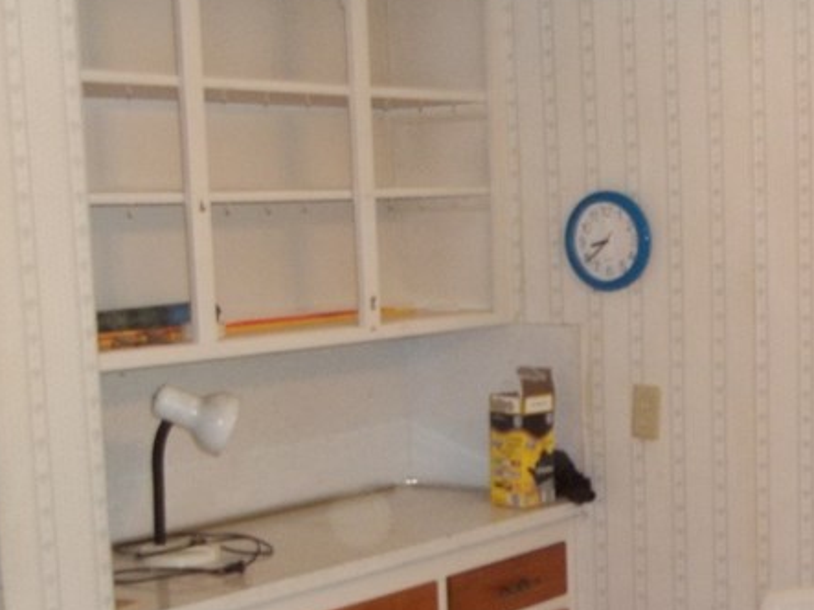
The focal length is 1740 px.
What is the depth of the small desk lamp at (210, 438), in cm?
329.1
